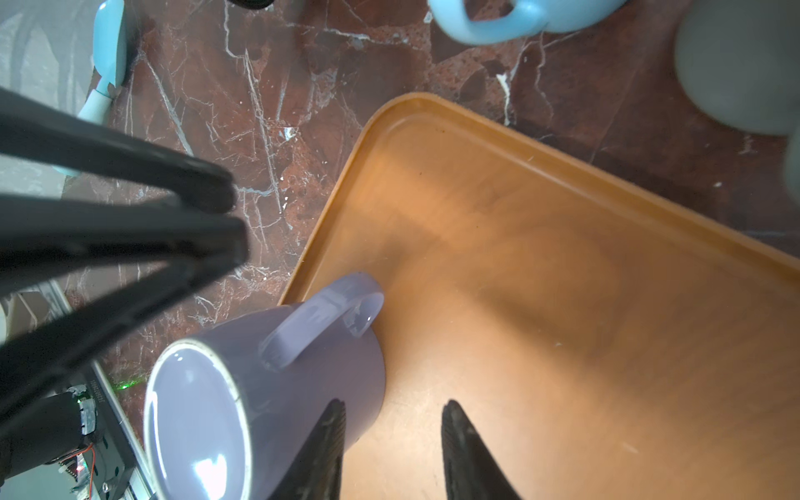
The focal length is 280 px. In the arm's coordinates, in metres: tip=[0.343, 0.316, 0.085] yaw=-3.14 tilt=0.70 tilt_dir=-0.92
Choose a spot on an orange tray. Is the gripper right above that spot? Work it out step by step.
Orange tray: at (581, 309)
Going straight down, the gripper lands at: (443, 356)
Gap right in the image: about 0.066 m
Gap up in the image: about 0.028 m
Image right, in the arm's axes = (cos(yaw), sin(yaw)) = (cos(-3.14), sin(-3.14)) = (-1.000, -0.002)
Image up, in the arm's axes = (-sin(yaw), cos(yaw)) = (0.002, -1.000)
Move = gap right * image right + gap up * image up = 0.066 * (-1.000, -0.002) + 0.028 * (0.002, -1.000) = (-0.066, -0.028) m
Target = tip + move = (0.343, 0.316) + (-0.066, -0.028) = (0.277, 0.288) m
Distance to move = sqrt((-0.066)^2 + (-0.028)^2) = 0.072 m
Lined up (within 0.02 m)? 0.072 >= 0.02, so no
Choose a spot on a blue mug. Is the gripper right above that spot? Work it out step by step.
Blue mug: at (554, 16)
Going straight down, the gripper lands at: (443, 356)
Gap right in the image: about 0.058 m
Gap up in the image: about 0.149 m
Image right, in the arm's axes = (cos(yaw), sin(yaw)) = (cos(-3.14), sin(-3.14)) = (-1.000, -0.002)
Image up, in the arm's axes = (-sin(yaw), cos(yaw)) = (0.002, -1.000)
Move = gap right * image right + gap up * image up = 0.058 * (-1.000, -0.002) + 0.149 * (0.002, -1.000) = (-0.058, -0.149) m
Target = tip + move = (0.343, 0.316) + (-0.058, -0.149) = (0.285, 0.167) m
Distance to move = sqrt((-0.058)^2 + (-0.149)^2) = 0.160 m
Lined up (within 0.02 m)? 0.160 >= 0.02, so no
